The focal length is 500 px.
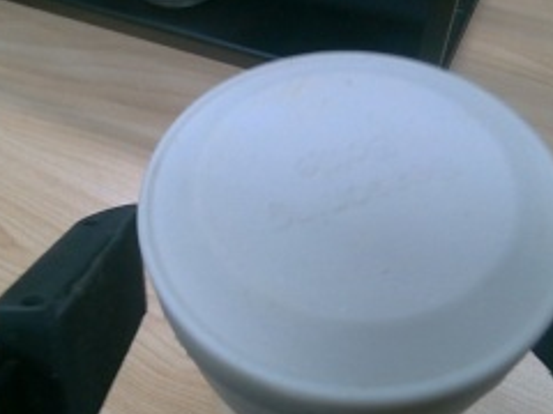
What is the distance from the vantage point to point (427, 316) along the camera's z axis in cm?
6.3

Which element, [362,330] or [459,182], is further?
[459,182]

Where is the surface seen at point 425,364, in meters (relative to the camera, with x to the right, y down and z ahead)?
(0.017, 0.018, 0.058)

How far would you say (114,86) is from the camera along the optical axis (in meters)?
0.287

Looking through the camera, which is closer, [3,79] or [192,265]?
[192,265]

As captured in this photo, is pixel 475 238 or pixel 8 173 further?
pixel 8 173

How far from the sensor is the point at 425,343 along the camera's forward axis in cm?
6.1

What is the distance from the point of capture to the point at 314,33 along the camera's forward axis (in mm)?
294

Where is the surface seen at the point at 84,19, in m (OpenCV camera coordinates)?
(-0.125, -0.122, 0.322)

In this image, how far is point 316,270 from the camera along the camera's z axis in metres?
0.066

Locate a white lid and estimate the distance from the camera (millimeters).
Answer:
(355, 208), 70 millimeters

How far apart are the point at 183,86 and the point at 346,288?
24.4 cm

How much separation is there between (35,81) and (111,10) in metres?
0.066

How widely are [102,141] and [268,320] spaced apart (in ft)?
0.728

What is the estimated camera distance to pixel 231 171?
0.292 feet

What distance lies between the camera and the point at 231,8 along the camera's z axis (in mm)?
309

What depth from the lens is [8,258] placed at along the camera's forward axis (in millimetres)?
218

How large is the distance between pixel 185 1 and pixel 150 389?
22.8 centimetres
